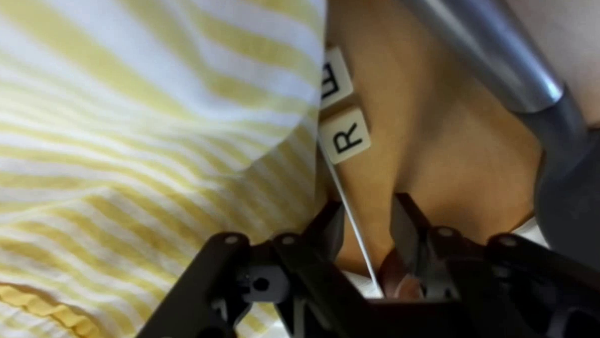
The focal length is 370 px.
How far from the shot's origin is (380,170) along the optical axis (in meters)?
0.162

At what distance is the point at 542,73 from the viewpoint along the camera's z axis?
0.433 feet

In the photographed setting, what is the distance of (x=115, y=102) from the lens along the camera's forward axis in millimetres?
116

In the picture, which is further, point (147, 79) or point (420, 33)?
point (420, 33)

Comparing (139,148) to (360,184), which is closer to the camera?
(139,148)

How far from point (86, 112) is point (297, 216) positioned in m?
0.087

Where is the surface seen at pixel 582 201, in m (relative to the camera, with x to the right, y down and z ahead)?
(0.143, 0.017, 0.186)

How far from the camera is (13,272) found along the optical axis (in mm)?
139

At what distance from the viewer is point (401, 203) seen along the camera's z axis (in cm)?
15.9

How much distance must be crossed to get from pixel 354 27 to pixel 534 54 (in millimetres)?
64

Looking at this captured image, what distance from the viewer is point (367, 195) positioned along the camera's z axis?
6.59 inches

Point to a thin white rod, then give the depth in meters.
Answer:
[351, 216], 0.170 meters

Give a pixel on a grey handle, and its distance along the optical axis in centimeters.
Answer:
(499, 50), 12.5 centimeters

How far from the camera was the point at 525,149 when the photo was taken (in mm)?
181

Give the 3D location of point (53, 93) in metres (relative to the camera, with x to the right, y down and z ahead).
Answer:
(-0.073, -0.023, 0.110)

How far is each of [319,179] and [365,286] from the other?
0.069 metres

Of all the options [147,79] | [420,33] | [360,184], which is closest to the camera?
[147,79]

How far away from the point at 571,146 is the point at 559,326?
0.094 m

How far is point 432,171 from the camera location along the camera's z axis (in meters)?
0.171
